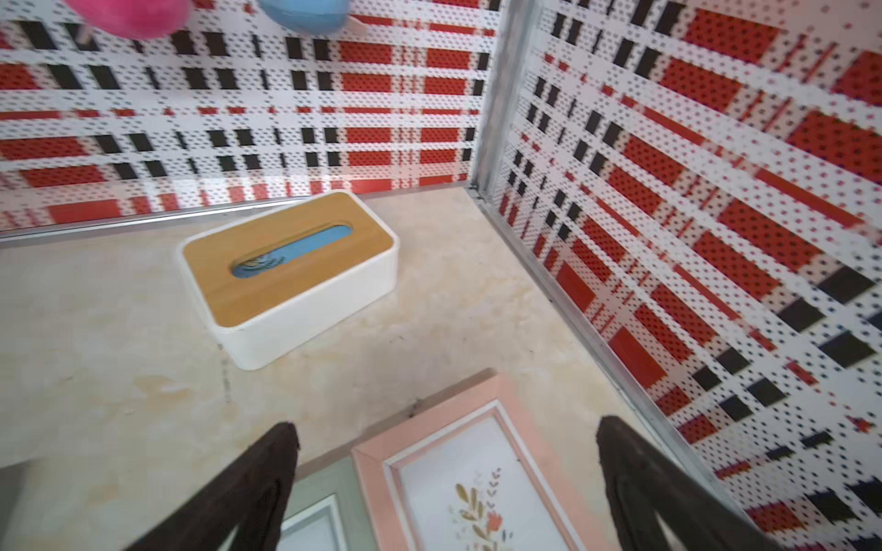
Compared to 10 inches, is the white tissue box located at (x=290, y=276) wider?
No

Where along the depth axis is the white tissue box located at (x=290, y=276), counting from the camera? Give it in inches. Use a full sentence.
The estimated depth of the white tissue box located at (x=290, y=276) from the camera is 11.5 inches.

